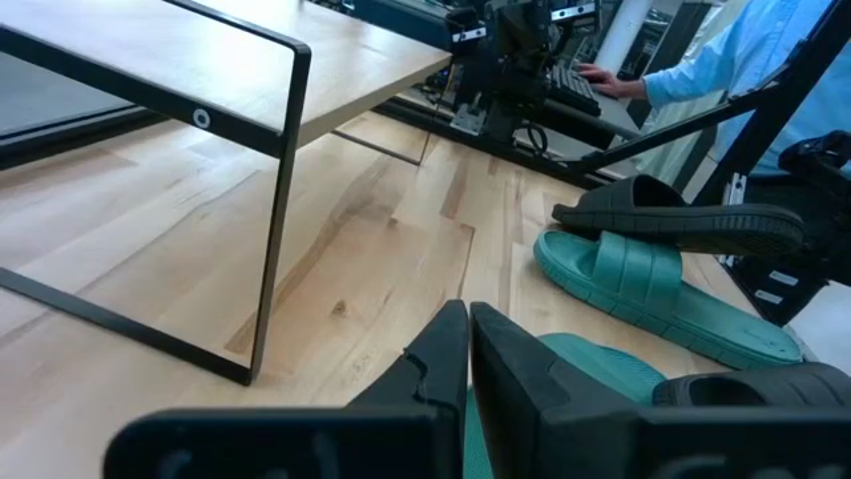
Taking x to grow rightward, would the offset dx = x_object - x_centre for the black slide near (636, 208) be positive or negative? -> Positive.
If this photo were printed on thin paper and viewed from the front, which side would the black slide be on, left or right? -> Right.
